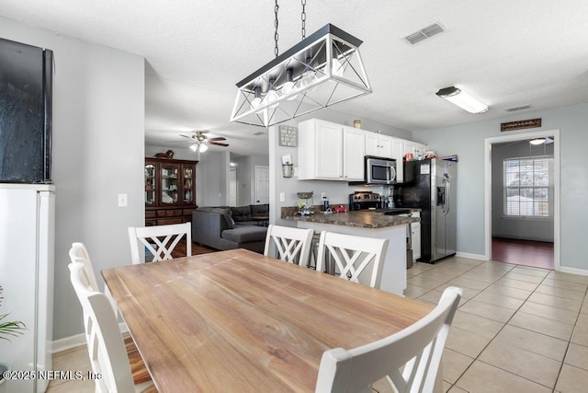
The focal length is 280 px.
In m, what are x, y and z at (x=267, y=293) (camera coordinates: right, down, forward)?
(-0.12, 0.43, 1.23)

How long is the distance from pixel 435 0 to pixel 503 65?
1514mm

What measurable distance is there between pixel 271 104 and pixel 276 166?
209 centimetres

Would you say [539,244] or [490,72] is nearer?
[490,72]

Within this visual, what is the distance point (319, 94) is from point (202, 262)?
2.63 meters

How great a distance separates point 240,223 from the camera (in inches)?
248

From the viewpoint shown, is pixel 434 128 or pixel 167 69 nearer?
pixel 167 69

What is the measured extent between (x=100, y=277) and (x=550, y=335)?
3837mm

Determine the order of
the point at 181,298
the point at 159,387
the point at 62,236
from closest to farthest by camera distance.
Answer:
the point at 159,387 < the point at 181,298 < the point at 62,236

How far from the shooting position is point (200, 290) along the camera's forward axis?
1264mm

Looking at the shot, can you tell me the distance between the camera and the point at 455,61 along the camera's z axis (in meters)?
2.68

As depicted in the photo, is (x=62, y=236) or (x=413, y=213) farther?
(x=413, y=213)

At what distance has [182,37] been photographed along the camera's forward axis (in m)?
2.21

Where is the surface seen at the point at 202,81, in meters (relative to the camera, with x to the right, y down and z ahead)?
(-1.03, -1.29, 3.11)

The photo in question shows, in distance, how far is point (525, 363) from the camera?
1934 millimetres

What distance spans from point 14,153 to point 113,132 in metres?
0.70

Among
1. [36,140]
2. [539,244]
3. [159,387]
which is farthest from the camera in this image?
[539,244]

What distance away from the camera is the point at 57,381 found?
5.89 feet

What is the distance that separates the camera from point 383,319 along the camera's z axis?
961 millimetres

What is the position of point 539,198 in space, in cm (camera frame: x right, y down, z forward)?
(583, 4, 656)

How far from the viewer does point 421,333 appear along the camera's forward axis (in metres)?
0.49

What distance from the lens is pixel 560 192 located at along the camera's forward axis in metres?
4.14

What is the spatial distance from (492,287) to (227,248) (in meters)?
4.02
